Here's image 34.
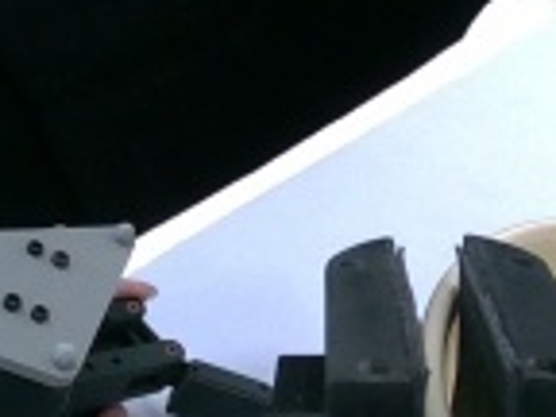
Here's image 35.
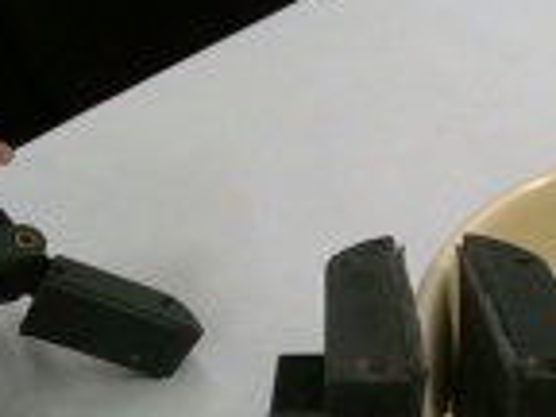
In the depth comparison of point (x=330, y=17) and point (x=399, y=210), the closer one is point (x=399, y=210).
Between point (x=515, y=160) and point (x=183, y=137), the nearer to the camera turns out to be point (x=515, y=160).
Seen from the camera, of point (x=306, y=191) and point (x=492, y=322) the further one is point (x=306, y=191).
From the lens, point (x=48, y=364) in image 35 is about 0.8 ft away.
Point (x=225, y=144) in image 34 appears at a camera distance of 4.4 ft.
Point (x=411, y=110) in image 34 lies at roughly 1.6 ft from the camera.
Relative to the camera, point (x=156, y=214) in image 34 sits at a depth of 4.3 ft.
